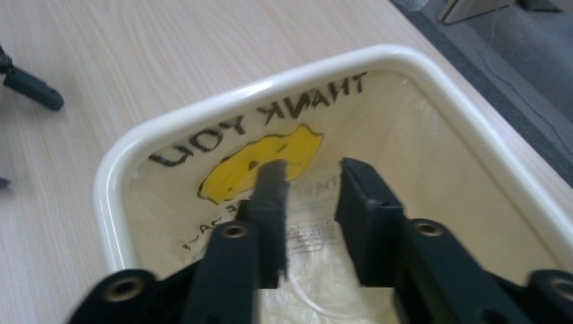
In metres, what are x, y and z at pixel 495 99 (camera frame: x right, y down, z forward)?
(0.955, -0.291, 1.323)

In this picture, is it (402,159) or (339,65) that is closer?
(339,65)

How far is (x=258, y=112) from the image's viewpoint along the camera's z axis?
137 mm

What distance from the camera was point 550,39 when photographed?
1.597m

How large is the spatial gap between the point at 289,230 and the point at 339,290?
0.060 m

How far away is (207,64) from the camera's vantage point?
0.315 m

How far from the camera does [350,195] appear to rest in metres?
0.090

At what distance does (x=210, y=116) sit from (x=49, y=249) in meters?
0.193

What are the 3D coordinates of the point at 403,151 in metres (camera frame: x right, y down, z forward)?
(0.070, -0.007, 0.174)

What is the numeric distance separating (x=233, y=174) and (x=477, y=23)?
189.9 cm

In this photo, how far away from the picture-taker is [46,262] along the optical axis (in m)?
0.212

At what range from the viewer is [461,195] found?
0.490 feet

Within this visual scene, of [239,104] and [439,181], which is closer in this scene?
[239,104]

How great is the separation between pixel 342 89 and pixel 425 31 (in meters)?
1.586

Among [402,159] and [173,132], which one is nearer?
[173,132]

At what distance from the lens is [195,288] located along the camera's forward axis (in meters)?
0.054

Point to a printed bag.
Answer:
(270,155)

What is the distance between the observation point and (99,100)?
0.276 meters
